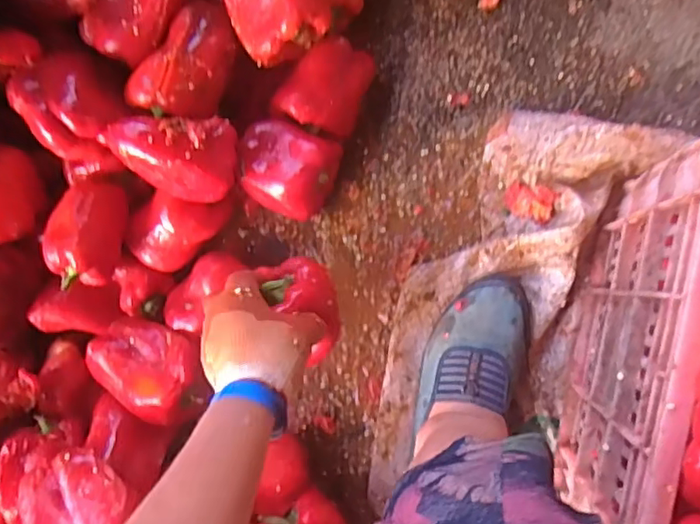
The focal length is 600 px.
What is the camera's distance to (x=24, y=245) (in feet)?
2.226

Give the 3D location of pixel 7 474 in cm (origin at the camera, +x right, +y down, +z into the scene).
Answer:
(-34.1, 21.1, 60.0)

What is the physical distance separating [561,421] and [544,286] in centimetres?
13.9

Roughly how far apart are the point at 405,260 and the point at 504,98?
0.664 feet

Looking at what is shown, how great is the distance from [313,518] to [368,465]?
0.092 metres

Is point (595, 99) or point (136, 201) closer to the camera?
point (595, 99)

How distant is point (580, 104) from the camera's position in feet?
2.061

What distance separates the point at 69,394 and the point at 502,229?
1.676 feet

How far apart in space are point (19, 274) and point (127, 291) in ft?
0.381

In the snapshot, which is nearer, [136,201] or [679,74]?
[679,74]

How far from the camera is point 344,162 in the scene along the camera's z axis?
0.669m

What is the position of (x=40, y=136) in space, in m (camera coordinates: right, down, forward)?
(-0.295, -0.120, 0.576)

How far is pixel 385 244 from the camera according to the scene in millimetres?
659

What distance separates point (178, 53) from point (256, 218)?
0.195 meters

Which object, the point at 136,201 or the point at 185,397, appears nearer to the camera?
the point at 185,397

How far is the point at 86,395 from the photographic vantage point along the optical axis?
0.687 m

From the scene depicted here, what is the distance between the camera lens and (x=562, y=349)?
2.031ft

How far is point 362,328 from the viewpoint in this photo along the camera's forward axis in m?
0.661

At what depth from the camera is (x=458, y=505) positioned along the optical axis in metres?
0.279

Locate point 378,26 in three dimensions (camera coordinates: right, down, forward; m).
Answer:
(0.031, -0.260, 0.664)

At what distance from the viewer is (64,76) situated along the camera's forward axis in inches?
23.12
